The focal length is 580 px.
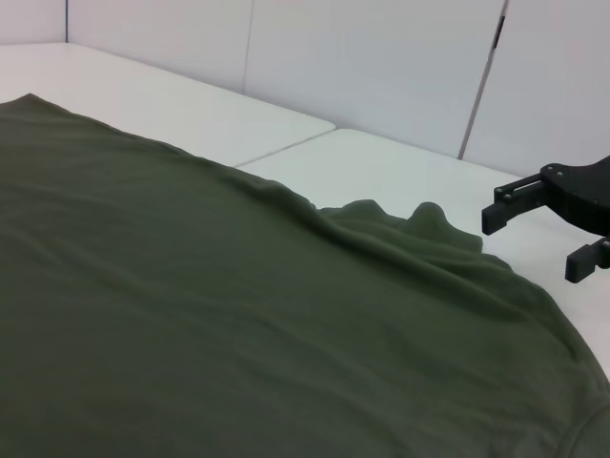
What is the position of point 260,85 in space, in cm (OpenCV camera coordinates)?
(-6.1, -24.0, 94.8)

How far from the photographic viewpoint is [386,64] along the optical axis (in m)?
0.848

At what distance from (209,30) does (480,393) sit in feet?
2.558

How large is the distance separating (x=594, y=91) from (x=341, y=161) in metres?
0.327

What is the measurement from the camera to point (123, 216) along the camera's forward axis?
0.484 metres

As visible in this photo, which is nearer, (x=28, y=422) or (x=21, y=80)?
(x=28, y=422)

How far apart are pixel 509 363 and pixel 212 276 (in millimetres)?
213

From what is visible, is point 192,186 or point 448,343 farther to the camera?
point 192,186

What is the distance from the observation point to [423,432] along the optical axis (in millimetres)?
315

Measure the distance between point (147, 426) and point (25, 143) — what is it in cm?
40.3

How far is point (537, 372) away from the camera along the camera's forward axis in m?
0.384

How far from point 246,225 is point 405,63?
450 mm

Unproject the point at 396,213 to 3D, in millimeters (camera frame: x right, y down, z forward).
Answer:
(105, -21, 615)

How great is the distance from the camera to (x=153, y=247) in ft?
1.463

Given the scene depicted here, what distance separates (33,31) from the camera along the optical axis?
1007 mm

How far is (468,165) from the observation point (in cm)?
82.1

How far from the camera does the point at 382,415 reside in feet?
1.054

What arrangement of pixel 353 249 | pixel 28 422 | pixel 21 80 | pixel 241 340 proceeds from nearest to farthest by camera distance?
pixel 28 422 < pixel 241 340 < pixel 353 249 < pixel 21 80

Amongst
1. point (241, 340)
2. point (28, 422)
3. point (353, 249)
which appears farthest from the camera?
point (353, 249)

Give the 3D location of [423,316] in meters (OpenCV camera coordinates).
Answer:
(0.091, 0.061, 0.424)

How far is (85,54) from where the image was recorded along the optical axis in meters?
1.004

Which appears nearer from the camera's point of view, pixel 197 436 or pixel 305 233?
pixel 197 436

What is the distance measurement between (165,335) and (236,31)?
0.698 metres
